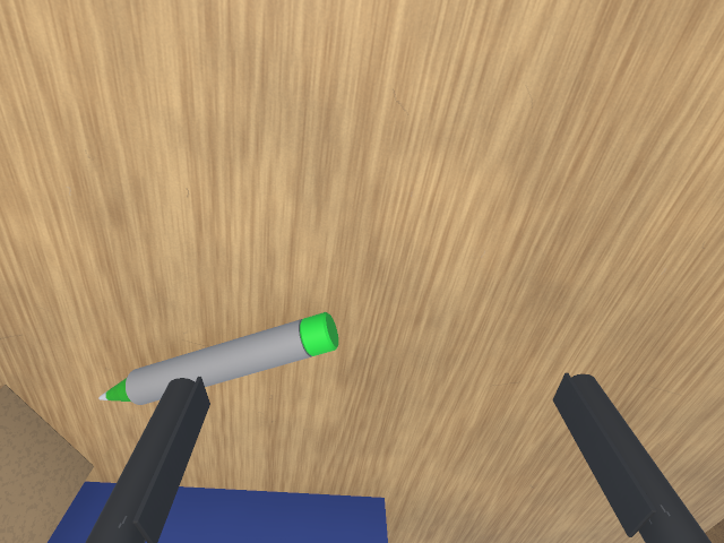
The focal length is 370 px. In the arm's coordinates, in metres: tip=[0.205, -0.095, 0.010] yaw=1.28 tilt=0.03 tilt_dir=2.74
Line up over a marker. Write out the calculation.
Marker: pixel (231, 359)
Going straight down, the gripper lands at: (374, 287)
Error right in the picture: about -0.062 m
Error up in the picture: about -0.027 m
Picture right, in the arm's axes = (cos(yaw), sin(yaw)) = (cos(1.28), sin(1.28)) = (0.287, 0.958)
Picture up, in the arm's axes = (-sin(yaw), cos(yaw)) = (-0.958, 0.287)
Move = error right * picture right + error up * picture up = -0.062 * (0.287, 0.958) + (-0.027) * (-0.958, 0.287) = (0.008, -0.067) m
New position = tip + move = (0.205, -0.095) + (0.008, -0.067) = (0.213, -0.162) m
Distance to move = sqrt(0.008^2 + (-0.067)^2) = 0.067 m
Lined up before the move (within 0.02 m)? 0.067 >= 0.02, so no
